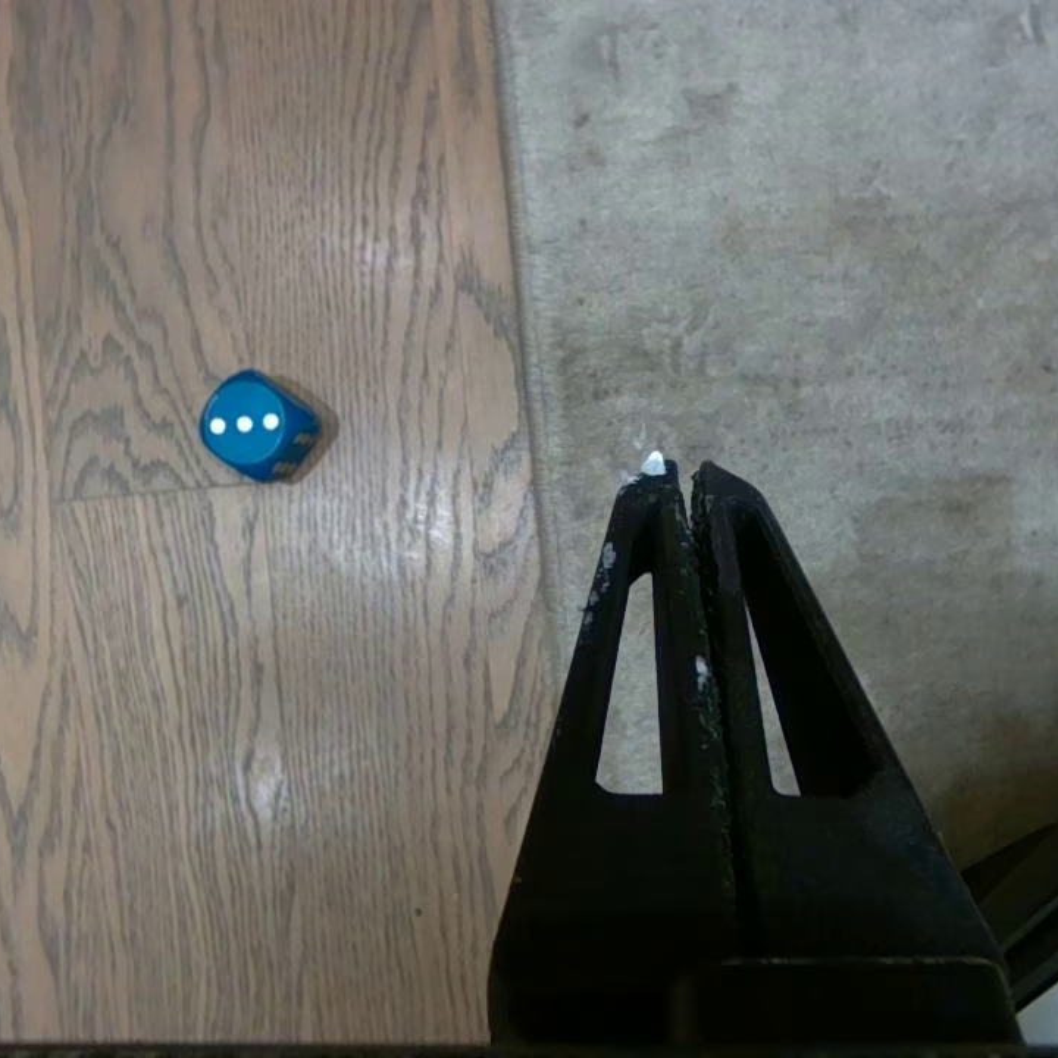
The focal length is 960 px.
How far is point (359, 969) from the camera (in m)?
0.57
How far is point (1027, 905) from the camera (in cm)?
36.4
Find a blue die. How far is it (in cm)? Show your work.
Location: (260, 431)
Opposite edges: (212, 396), (303, 461)
Apparent span = √((303 - 212)² + (461 - 396)²) = 112 px
True span ≈ 5.9 cm
Depth = focal length · true span / apparent span = 960 · 5.9 / 112 = 50.6 cm
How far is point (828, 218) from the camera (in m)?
0.56
